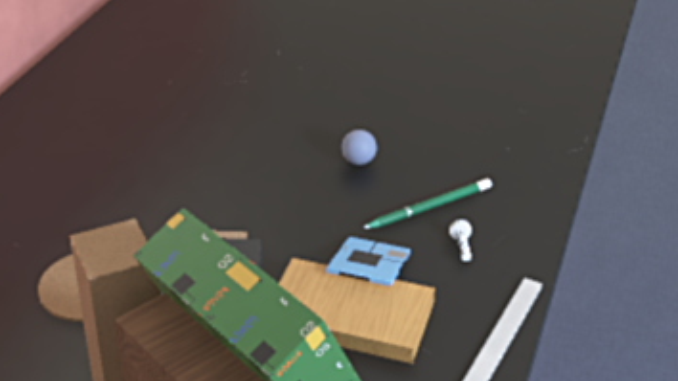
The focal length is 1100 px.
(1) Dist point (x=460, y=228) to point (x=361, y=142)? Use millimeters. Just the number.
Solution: 149
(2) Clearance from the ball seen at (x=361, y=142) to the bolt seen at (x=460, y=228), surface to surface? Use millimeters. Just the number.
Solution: 131
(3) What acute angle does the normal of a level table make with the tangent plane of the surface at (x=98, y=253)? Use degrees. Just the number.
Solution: 90
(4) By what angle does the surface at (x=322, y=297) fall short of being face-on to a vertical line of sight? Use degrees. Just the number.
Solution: 0
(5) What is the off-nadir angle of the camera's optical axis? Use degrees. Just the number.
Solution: 53
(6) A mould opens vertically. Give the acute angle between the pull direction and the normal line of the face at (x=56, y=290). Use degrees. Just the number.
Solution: 0
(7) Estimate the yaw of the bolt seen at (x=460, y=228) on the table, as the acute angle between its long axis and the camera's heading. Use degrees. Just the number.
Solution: 3
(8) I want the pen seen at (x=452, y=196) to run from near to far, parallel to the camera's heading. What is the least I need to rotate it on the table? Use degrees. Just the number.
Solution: 59
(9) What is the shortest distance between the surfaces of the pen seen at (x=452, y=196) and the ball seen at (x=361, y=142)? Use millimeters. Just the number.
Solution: 80
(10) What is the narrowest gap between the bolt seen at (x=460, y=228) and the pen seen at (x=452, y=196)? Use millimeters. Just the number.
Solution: 42
